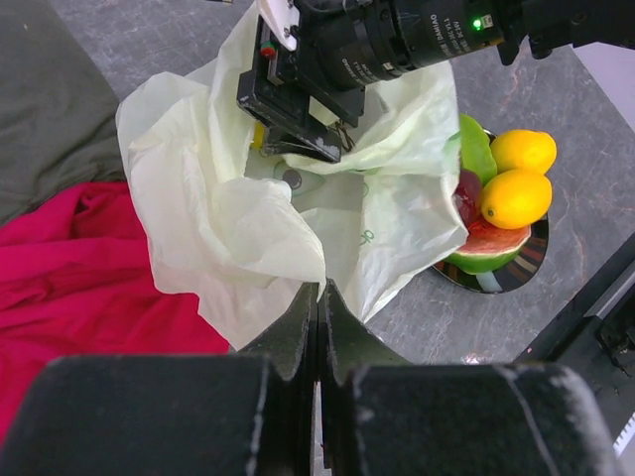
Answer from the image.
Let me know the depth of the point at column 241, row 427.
The point at column 241, row 427 sits about 1.2 in away.
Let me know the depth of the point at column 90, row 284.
The point at column 90, row 284 sits about 12.2 in away.
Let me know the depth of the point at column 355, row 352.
The point at column 355, row 352 sits about 3.2 in away.
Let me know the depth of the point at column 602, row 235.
The point at column 602, row 235 sits about 22.2 in away.
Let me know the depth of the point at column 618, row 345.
The point at column 618, row 345 sits about 19.5 in away.
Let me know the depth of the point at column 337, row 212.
The point at column 337, row 212 sits about 12.7 in away.
